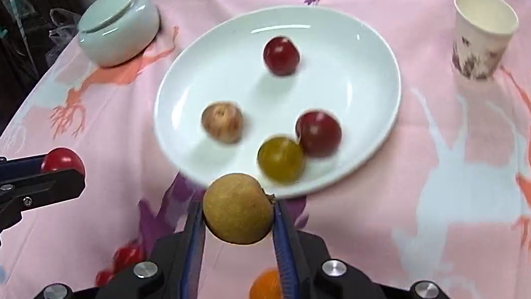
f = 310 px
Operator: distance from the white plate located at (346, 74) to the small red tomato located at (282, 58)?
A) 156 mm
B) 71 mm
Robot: B
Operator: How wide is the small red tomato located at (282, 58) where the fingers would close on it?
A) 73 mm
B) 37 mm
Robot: B
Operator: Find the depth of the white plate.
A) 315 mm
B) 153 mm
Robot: A
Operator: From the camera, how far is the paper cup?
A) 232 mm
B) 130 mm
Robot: A
